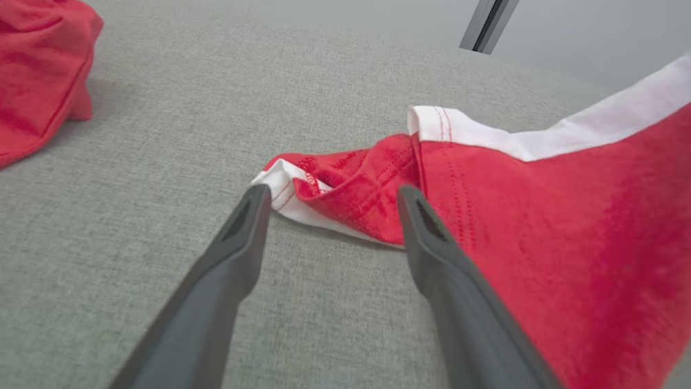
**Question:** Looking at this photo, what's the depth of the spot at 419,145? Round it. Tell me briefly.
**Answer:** 6 in or so.

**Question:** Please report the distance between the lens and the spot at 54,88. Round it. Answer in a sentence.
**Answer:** It's roughly 6 in from the lens.

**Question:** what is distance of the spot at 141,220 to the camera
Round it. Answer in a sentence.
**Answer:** Its depth is about 6 in.

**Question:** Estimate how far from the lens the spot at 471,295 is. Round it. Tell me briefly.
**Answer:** Looks like 3 in.

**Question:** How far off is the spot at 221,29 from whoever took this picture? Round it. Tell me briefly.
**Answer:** Roughly 11 in.

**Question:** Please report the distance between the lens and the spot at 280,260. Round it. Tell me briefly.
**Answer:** Estimated at 6 in.

